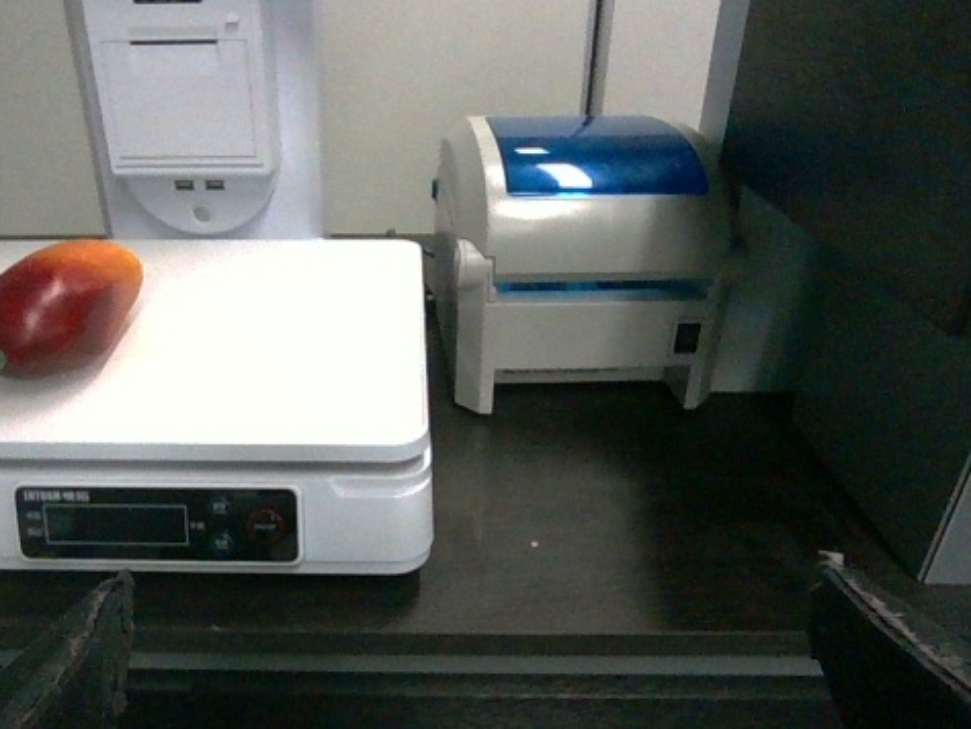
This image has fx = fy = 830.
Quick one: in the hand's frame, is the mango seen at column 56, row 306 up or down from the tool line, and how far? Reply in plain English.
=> You'd move 8.3 cm down.
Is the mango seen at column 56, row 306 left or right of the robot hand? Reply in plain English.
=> Left.
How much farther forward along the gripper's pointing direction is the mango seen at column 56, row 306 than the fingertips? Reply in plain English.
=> About 29.0 cm along the axis.
